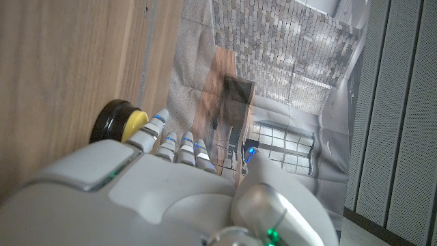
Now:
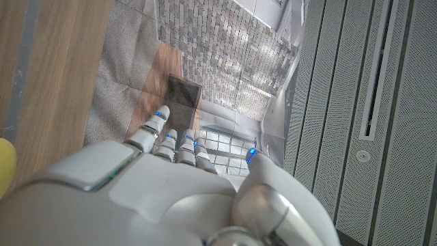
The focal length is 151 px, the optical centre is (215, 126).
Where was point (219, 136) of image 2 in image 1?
[273, 131]
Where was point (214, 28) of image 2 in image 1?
[265, 25]
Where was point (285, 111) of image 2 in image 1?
[349, 102]
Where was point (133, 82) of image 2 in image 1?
[195, 84]
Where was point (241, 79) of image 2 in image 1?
[294, 72]
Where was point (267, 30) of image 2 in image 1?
[322, 17]
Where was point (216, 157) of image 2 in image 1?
[270, 152]
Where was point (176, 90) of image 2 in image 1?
[231, 88]
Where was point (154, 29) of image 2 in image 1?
[211, 35]
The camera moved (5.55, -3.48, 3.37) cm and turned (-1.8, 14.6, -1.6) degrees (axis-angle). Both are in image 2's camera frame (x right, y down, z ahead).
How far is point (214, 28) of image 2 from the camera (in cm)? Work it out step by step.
In image 1: (265, 25)
Lens distortion: small, but non-square pixels can throw off triangulation
Depth by eye ≈ 59.0 cm
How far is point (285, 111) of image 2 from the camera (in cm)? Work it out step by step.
In image 1: (349, 102)
Lens distortion: small
With the camera's turn undone = (349, 102) rotated by (1.8, -14.6, 1.6) degrees = (293, 104)
Parallax in x = 293 − 285 = 8 px, too small to triangulate
Depth by eye ≈ 77.5 cm
